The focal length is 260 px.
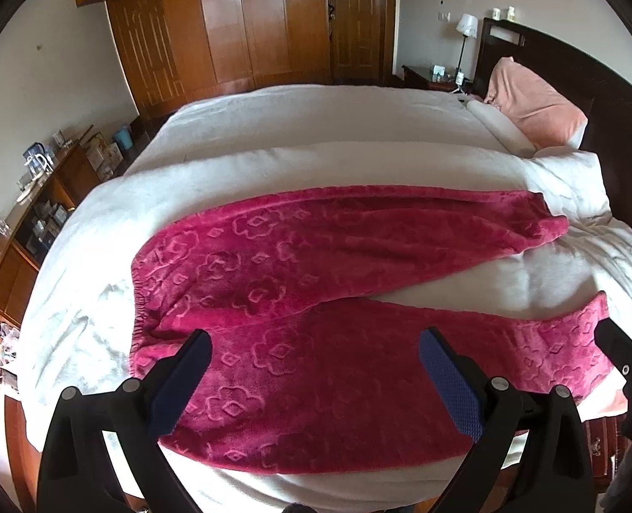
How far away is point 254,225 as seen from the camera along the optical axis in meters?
0.472

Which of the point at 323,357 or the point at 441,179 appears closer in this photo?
the point at 323,357

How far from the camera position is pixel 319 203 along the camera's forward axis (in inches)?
19.00

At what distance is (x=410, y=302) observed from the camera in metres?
0.388

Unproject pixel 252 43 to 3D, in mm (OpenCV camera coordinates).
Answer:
(-639, -2133, 1881)

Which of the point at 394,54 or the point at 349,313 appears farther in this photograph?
the point at 394,54

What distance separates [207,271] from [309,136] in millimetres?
730

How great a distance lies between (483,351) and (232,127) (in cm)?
122.4

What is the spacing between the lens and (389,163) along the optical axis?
562mm

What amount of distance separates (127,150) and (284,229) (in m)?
3.510

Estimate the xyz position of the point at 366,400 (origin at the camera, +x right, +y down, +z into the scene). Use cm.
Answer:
(7.1, 20.1, 31.7)

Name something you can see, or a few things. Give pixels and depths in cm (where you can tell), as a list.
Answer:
- bed (318, 122): 102.0 cm
- pants (318, 315): 38.3 cm
- wooden wardrobe (234, 34)
- lamp (464, 34)
- headboard (612, 105)
- pink pillow (532, 101)

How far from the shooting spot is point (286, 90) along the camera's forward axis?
4.327 ft

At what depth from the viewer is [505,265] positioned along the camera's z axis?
41.3cm

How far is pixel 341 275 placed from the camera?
0.387 meters

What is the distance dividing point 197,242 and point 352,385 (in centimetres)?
37.2

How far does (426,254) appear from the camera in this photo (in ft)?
1.373

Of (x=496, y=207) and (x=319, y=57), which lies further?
(x=319, y=57)
